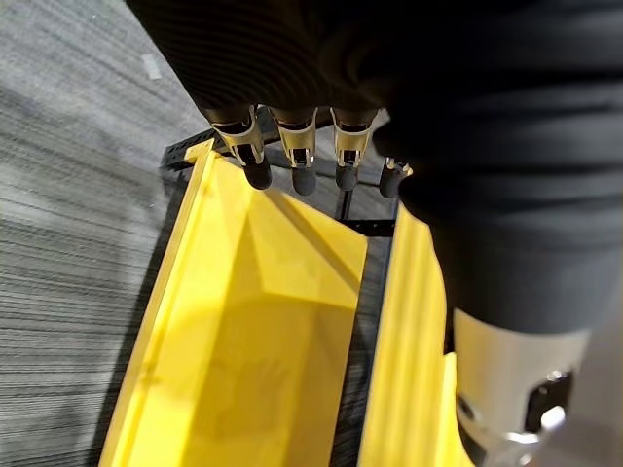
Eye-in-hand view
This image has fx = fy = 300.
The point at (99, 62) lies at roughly 0.578 m from the camera.
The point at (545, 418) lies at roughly 0.063 m from the camera.
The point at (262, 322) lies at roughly 0.468 m from the camera.
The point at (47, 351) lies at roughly 0.532 m from the camera.
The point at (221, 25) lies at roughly 0.064 m from the camera.
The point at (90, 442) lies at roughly 0.571 m from the camera.
